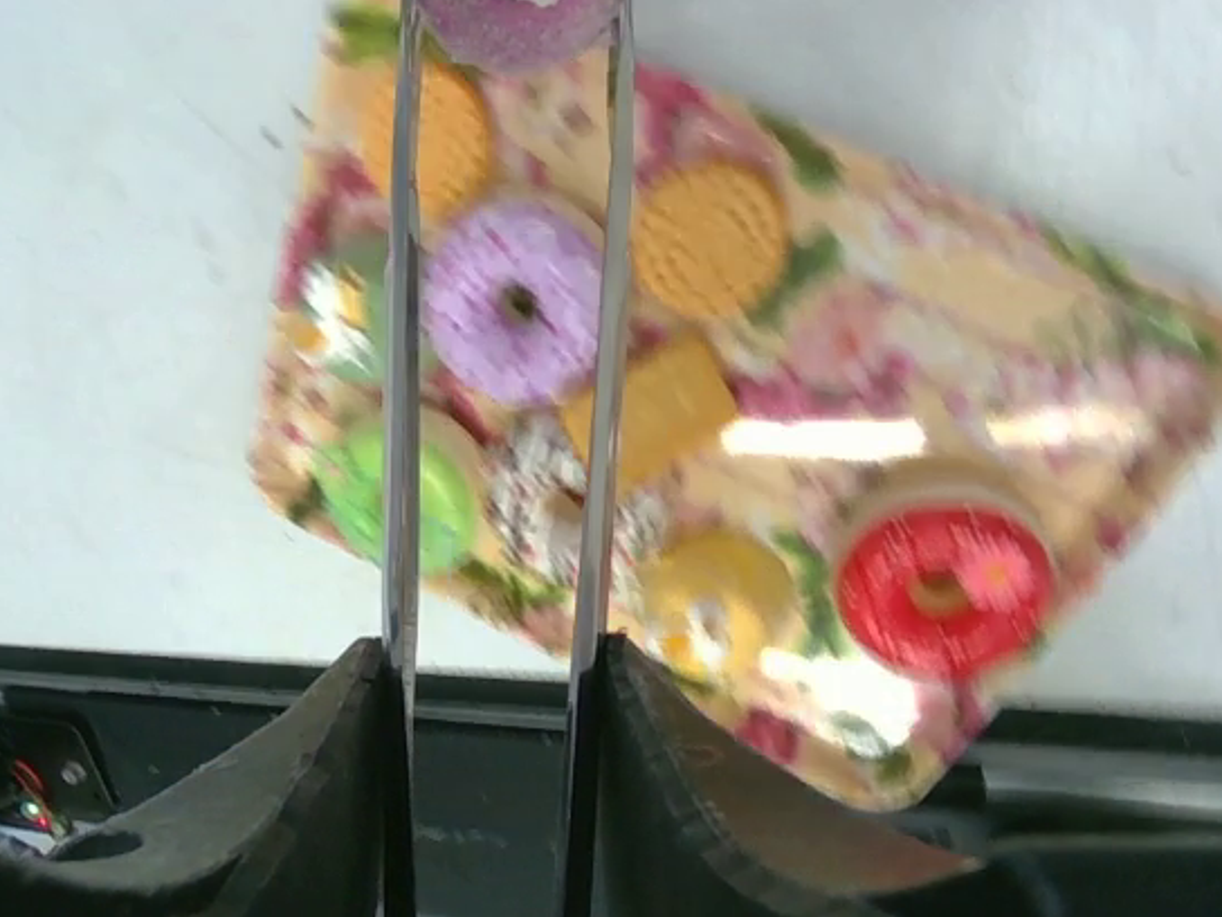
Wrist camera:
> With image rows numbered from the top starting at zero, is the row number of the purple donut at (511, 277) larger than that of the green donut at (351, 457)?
no
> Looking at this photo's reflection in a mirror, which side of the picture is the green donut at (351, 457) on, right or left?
right
